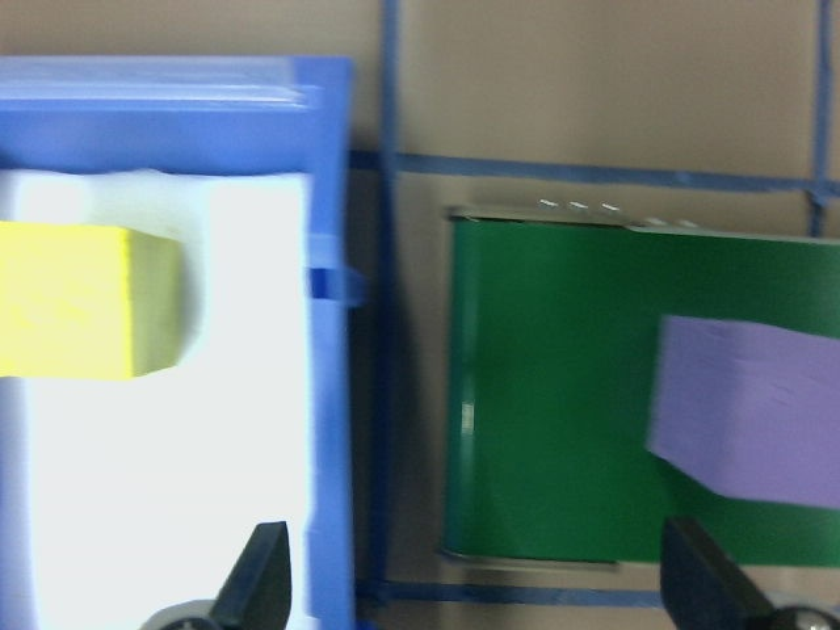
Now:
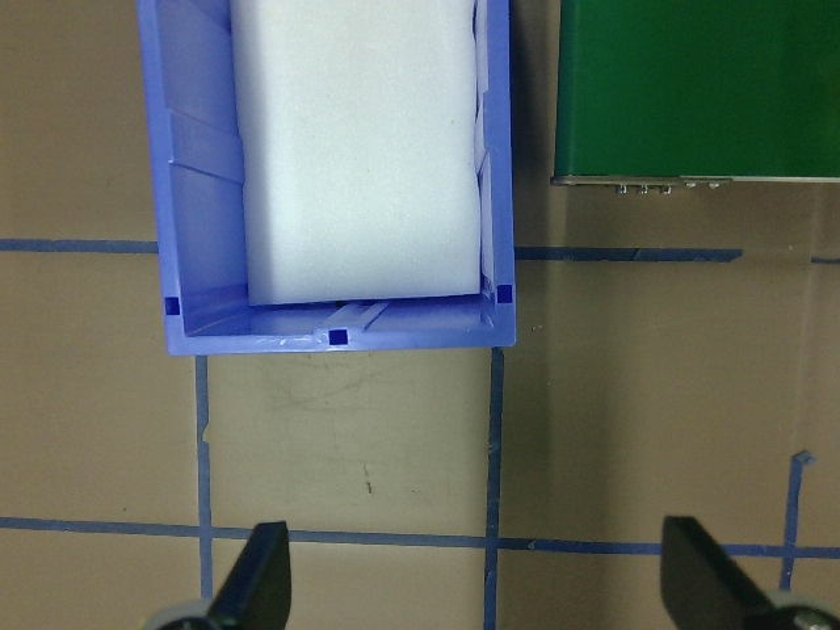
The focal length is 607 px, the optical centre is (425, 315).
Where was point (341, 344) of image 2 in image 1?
out of view
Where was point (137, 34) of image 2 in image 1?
out of view
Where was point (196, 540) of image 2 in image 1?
out of view
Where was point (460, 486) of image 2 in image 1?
out of view
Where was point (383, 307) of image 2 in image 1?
out of view
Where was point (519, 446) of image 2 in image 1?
out of view
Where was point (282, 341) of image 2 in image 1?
out of view
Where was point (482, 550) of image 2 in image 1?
out of view
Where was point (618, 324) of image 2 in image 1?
out of view
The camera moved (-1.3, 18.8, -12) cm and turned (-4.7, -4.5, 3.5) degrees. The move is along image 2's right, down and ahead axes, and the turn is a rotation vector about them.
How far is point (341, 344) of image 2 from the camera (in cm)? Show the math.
In image 1: out of view, so can't triangulate
Estimated depth ≈ 33.4 cm
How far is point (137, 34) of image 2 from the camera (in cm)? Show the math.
In image 1: out of view, so can't triangulate
Estimated depth ≈ 46.4 cm
